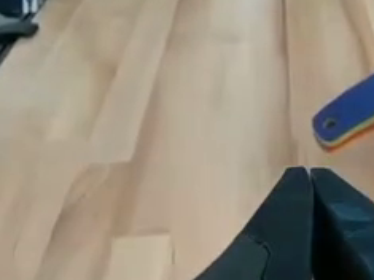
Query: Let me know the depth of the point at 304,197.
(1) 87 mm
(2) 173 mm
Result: 1
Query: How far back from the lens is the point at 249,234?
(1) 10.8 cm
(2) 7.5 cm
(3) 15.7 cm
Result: 2
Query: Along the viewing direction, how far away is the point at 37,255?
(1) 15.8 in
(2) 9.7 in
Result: 1
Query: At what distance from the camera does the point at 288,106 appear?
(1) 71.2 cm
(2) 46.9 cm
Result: 2
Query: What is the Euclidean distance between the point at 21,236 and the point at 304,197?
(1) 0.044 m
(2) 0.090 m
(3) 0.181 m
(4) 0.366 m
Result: 4
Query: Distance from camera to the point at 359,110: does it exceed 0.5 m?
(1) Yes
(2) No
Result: 2
